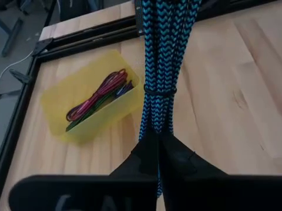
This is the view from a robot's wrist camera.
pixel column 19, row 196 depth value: 3.4 centimeters
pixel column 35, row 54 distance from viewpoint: 54.6 centimeters
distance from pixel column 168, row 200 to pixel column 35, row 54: 59.3 centimeters
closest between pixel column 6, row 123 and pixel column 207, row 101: Pixel column 207, row 101
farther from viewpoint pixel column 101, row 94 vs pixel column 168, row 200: Pixel column 101, row 94
